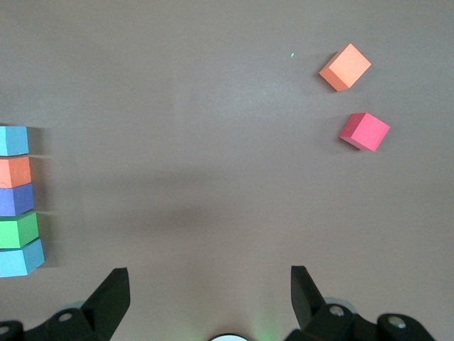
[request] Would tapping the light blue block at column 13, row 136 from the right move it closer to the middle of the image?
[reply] no
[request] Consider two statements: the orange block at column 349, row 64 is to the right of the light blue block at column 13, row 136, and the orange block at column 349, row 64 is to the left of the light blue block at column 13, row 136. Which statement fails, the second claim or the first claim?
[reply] the second claim
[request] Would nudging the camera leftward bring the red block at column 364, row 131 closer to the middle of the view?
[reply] no
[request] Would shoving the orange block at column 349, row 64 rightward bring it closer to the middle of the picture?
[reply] no
